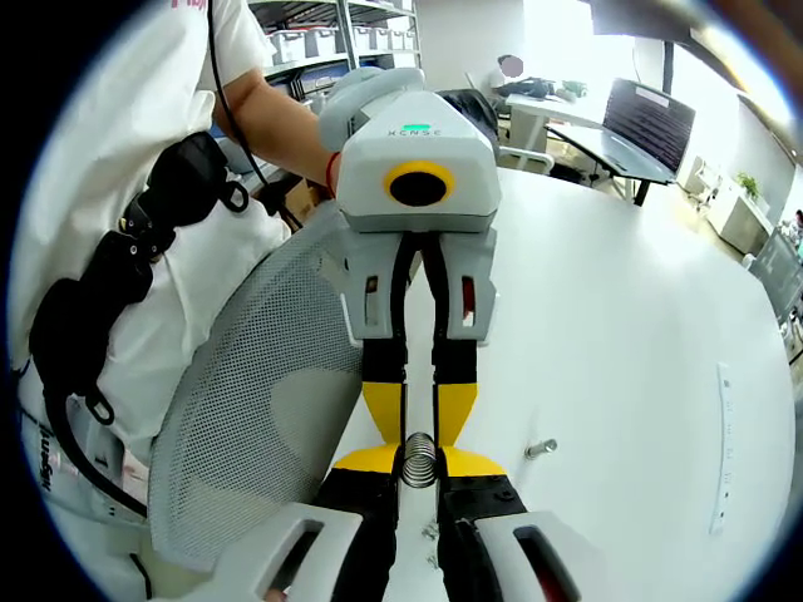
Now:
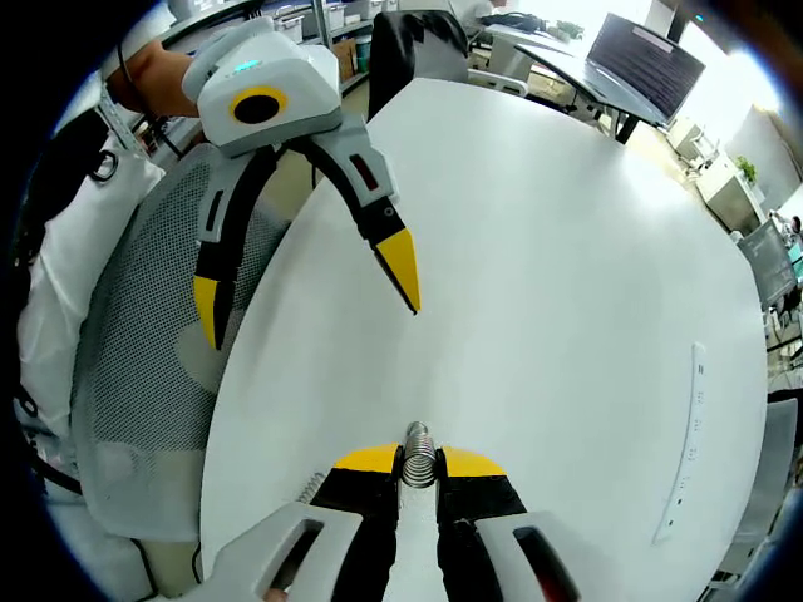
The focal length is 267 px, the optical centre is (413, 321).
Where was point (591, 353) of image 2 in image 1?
[633, 380]
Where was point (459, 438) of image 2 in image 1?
[553, 452]
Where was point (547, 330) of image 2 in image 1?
[601, 368]
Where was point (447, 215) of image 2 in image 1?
[521, 289]
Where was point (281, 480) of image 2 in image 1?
hidden
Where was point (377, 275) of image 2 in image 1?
hidden
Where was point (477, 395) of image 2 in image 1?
[561, 419]
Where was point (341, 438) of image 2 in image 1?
hidden
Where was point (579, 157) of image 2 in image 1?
[604, 229]
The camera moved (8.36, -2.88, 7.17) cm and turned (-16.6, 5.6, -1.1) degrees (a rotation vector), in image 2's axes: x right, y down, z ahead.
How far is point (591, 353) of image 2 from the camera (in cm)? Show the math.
Match in image 1: (633, 380)
Lens distortion: too large to triangulate
Estimated depth ≈ 22.5 cm
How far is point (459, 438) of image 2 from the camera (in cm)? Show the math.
Match in image 1: (553, 452)
Lens distortion: too large to triangulate
Estimated depth ≈ 20.5 cm
